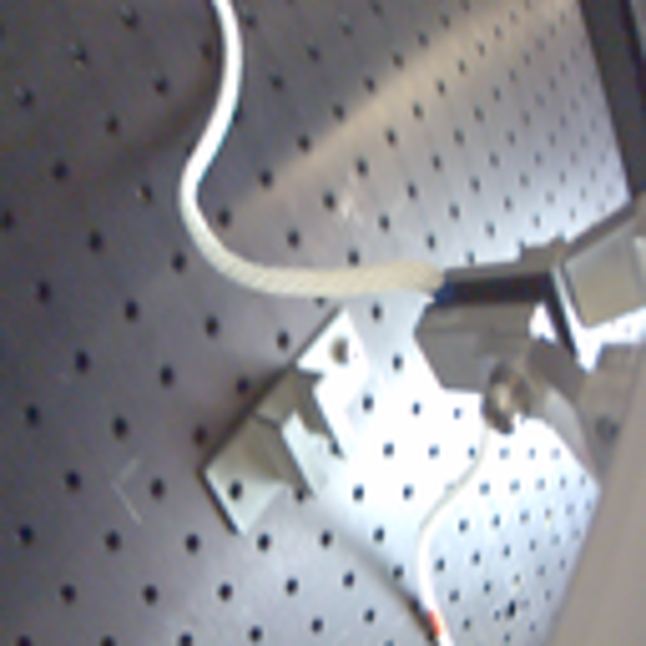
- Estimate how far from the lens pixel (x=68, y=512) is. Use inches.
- 7.2 inches.
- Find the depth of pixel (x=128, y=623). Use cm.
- 19.7 centimetres.
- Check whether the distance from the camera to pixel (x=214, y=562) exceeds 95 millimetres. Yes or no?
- Yes.
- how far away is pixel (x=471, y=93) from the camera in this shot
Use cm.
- 30.4 centimetres.
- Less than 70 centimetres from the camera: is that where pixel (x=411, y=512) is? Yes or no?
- Yes.
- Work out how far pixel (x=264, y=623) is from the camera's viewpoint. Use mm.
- 234 millimetres.
